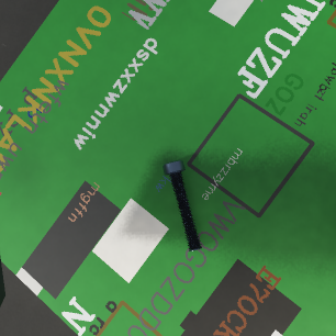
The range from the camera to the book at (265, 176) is one hundred twenty millimetres.
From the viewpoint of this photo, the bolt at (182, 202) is one hundred eighteen millimetres away.
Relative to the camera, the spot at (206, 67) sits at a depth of one hundred twenty-five millimetres.
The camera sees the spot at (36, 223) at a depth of one hundred thirty millimetres.
